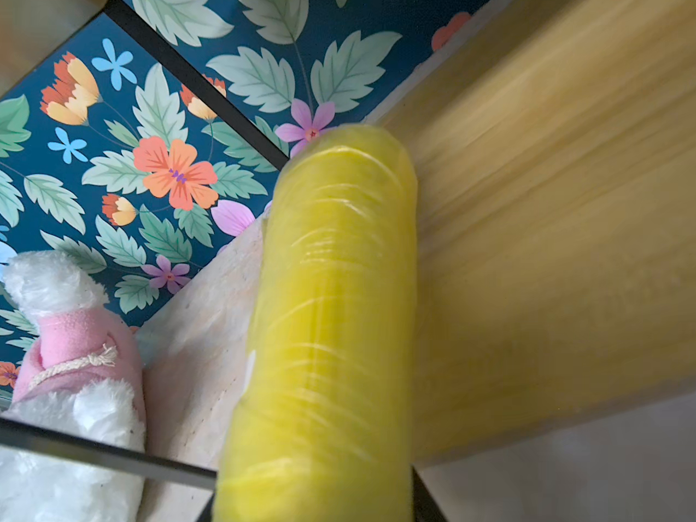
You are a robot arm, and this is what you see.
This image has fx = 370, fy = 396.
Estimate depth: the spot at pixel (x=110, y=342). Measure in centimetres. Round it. 28 cm
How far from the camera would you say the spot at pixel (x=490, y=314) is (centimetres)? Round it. 14 cm
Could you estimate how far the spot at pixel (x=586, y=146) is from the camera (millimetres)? 147 mm
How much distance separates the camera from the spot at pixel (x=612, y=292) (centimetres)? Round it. 12 cm
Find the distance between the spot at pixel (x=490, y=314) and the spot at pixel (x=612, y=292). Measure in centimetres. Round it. 4 cm
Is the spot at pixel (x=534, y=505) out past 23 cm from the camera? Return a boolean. False
